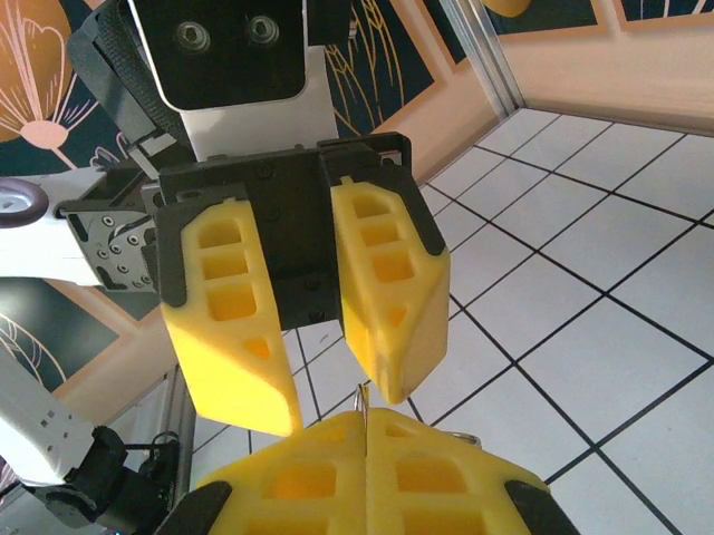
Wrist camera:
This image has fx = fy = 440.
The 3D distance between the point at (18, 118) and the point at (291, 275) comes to 66.5 cm.
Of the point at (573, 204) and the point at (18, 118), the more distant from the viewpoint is the point at (18, 118).
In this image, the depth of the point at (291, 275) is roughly 16.4 cm.
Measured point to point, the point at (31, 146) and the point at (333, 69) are 45.4 cm apart.
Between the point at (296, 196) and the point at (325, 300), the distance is 4.3 cm.
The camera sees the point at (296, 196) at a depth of 15.1 cm.
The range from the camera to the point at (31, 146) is 62.5 cm.
